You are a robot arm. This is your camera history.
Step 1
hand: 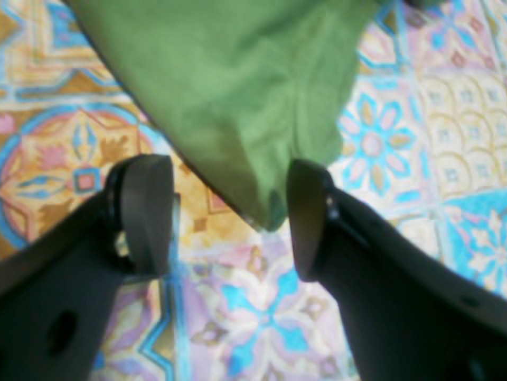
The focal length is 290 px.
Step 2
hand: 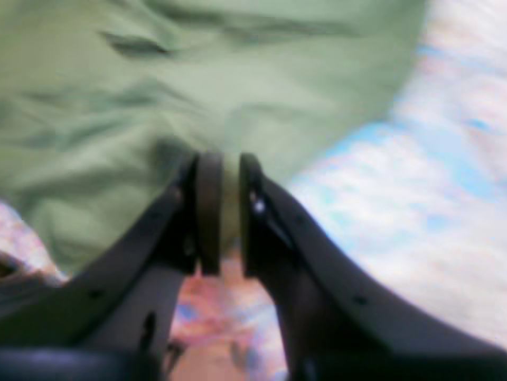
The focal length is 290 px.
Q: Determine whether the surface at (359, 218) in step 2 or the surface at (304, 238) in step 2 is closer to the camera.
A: surface at (304, 238) in step 2
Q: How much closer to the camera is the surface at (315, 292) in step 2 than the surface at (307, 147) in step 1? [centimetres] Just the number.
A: 11.1
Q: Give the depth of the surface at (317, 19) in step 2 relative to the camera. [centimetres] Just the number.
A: 20.1
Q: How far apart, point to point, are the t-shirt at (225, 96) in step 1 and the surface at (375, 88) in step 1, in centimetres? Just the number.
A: 11.6
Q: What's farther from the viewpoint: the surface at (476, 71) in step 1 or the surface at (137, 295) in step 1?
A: surface at (476, 71) in step 1
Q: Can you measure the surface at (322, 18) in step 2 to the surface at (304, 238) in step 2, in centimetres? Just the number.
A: 18.3
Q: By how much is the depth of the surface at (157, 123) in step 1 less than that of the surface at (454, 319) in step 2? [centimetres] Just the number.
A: 3.8
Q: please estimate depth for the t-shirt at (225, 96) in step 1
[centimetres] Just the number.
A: 15.1
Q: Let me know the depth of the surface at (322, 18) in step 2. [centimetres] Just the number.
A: 20.1
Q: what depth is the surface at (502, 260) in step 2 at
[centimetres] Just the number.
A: 18.4
